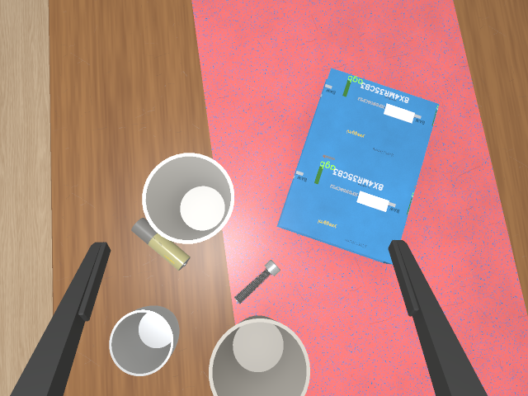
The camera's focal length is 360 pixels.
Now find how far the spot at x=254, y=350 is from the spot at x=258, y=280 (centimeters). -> 7
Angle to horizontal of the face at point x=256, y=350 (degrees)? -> 0
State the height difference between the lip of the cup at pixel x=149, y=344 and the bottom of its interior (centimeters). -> 5
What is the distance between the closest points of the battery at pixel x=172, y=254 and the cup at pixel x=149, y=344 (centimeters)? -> 4
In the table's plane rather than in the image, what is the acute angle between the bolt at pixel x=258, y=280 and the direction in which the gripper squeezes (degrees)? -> 42
